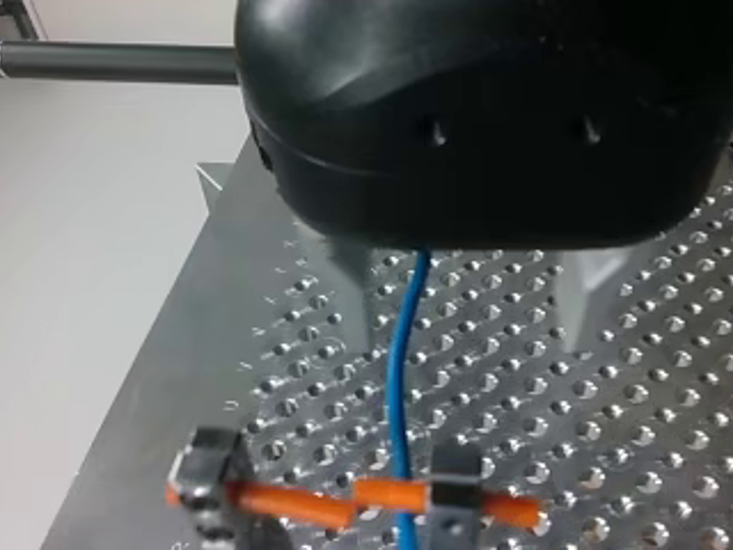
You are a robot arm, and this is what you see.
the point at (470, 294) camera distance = 0.328 m
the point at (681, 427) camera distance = 0.266 m
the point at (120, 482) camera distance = 0.275 m
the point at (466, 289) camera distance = 0.328 m
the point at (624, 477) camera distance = 0.254 m
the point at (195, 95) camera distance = 1.829 m
